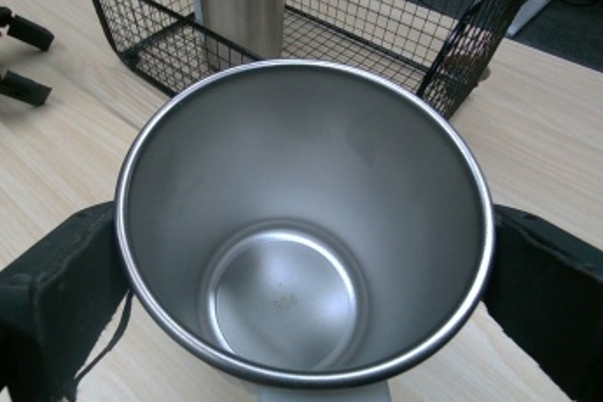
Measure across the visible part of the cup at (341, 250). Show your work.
Actual size: about 8.2 cm
Edge pixels: (149, 122), (457, 328)
Apparent size = sqrt((457 - 149)^2 + (328 - 122)^2) = 371 px
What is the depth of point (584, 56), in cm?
148.9
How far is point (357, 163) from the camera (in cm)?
11.8
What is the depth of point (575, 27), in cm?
160.3
